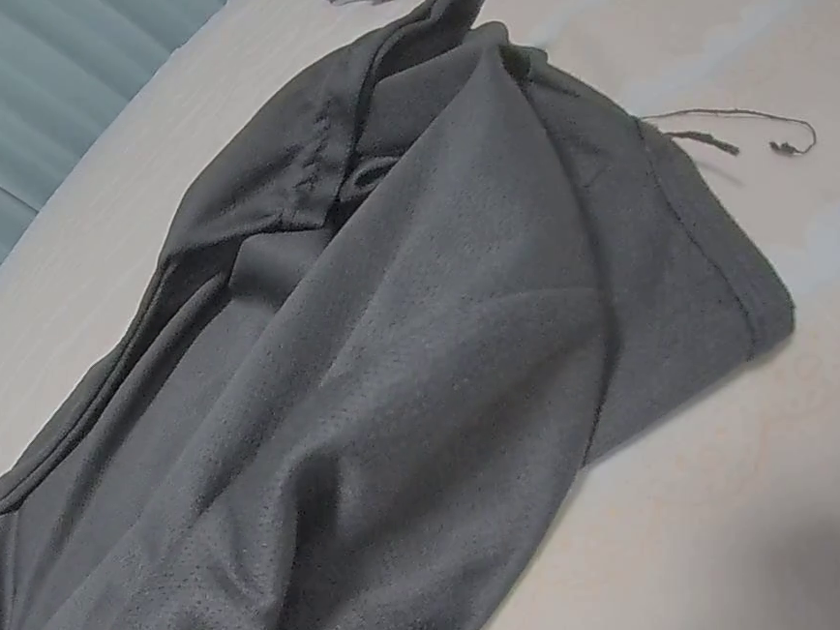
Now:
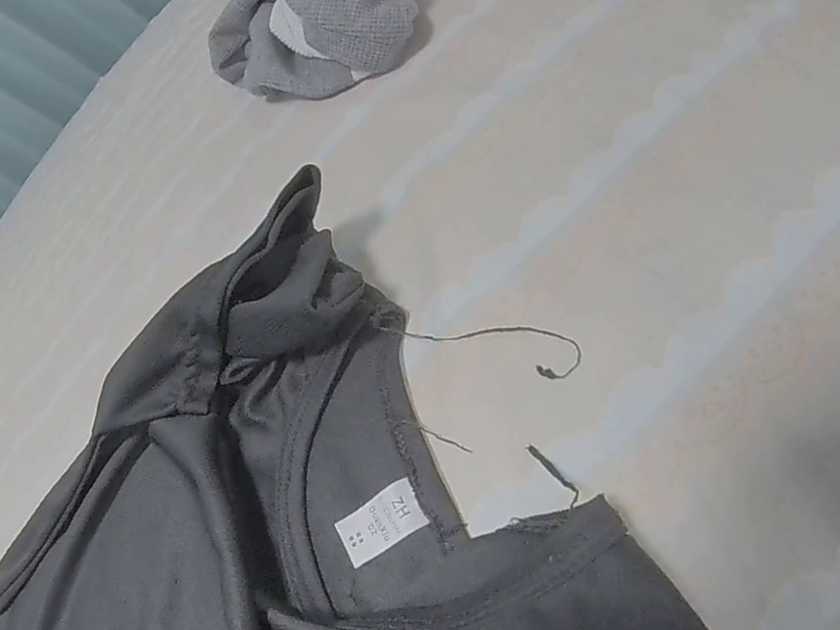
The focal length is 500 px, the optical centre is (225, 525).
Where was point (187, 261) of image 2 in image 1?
hidden
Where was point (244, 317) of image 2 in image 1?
[395, 92]
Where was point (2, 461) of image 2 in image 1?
[35, 375]
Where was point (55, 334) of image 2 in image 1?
[113, 242]
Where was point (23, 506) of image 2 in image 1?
[53, 410]
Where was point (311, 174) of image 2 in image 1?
out of view
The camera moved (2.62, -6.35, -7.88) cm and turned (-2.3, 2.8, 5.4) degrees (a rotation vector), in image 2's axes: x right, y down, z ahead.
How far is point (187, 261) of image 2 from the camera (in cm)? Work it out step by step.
In image 1: hidden, so can't triangulate
Estimated depth ≈ 31.6 cm
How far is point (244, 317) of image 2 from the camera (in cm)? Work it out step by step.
In image 1: (395, 92)
Lens distortion: too large to triangulate
Estimated depth ≈ 20.0 cm
